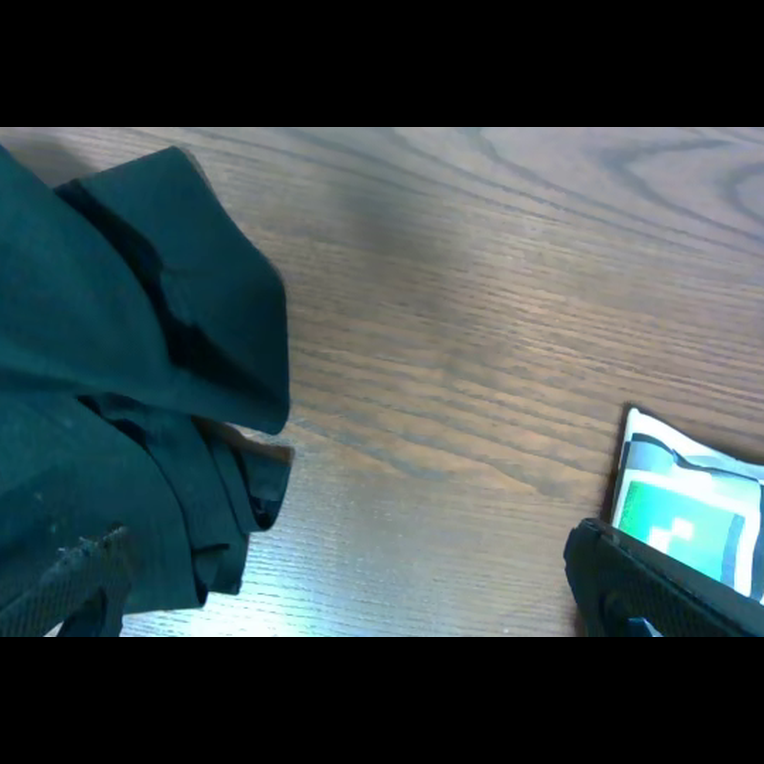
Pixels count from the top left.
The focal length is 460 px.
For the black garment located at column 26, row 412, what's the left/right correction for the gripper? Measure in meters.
left 0.160
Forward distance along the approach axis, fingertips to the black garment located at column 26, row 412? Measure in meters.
0.123
